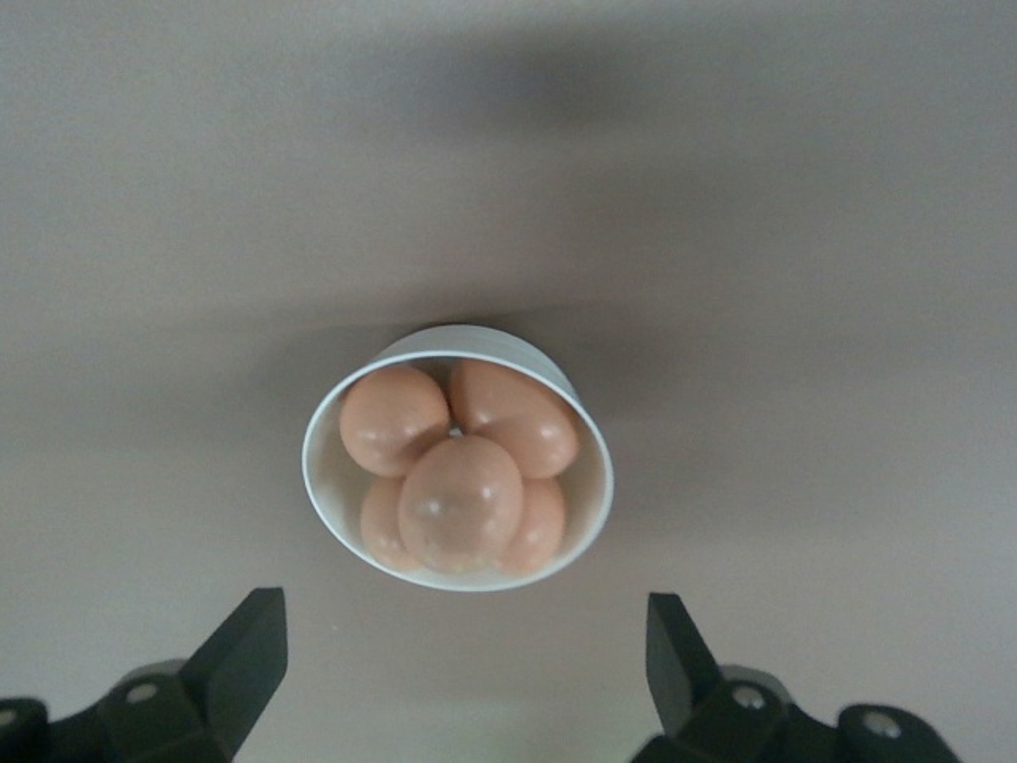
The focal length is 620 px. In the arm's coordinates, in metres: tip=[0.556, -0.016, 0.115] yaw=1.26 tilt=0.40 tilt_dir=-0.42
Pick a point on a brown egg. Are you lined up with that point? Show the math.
Brown egg: at (461, 504)
Where the gripper would land: (486, 483)
Gap right in the picture ≈ -0.008 m
Gap up in the picture ≈ -0.005 m
Picture right, in the arm's axes = (cos(yaw), sin(yaw)) = (cos(1.26), sin(1.26)) = (0.306, 0.952)
Picture up, in the arm's axes = (-sin(yaw), cos(yaw)) = (-0.952, 0.306)
Move = gap right × picture right + gap up × picture up = -0.008 × (0.306, 0.952) + (-0.005) × (-0.952, 0.306) = (0.002, -0.009) m
Target = tip + move = (0.556, -0.016) + (0.002, -0.009) = (0.558, -0.025) m
Distance to move = √(0.002² + (-0.009)²) = 0.009 m
Lined up (within 0.02 m)? 0.009 < 0.02, so yes
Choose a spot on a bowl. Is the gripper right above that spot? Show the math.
Bowl: at (337, 484)
Where the gripper would land: (486, 483)
Gap right in the picture ≈ -0.065 m
Gap up in the picture ≈ -0.028 m
Picture right, in the arm's axes = (cos(yaw), sin(yaw)) = (cos(1.26), sin(1.26)) = (0.306, 0.952)
Picture up, in the arm's axes = (-sin(yaw), cos(yaw)) = (-0.952, 0.306)
Move = gap right × picture right + gap up × picture up = -0.065 × (0.306, 0.952) + (-0.028) × (-0.952, 0.306) = (0.007, -0.070) m
Target = tip + move = (0.556, -0.016) + (0.007, -0.070) = (0.563, -0.086) m
Distance to move = √(0.007² + (-0.070)²) = 0.070 m
Lined up (within 0.02 m)? 0.070 ≥ 0.02, so no
